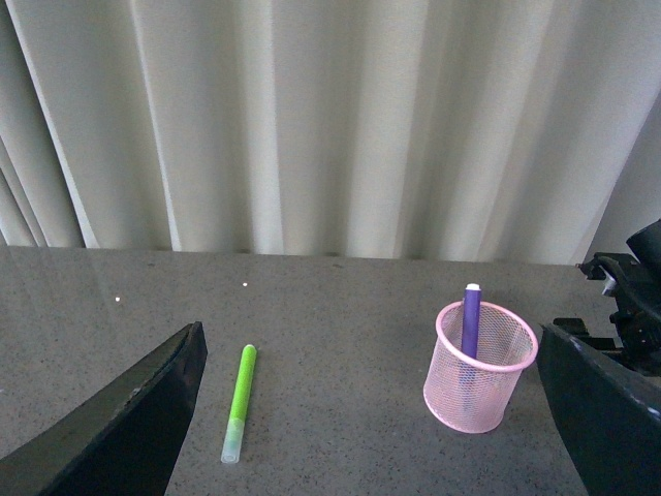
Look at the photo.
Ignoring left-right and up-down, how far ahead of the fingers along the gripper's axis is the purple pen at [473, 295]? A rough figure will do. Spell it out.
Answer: two hundred forty-one millimetres
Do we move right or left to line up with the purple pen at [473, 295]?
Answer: right
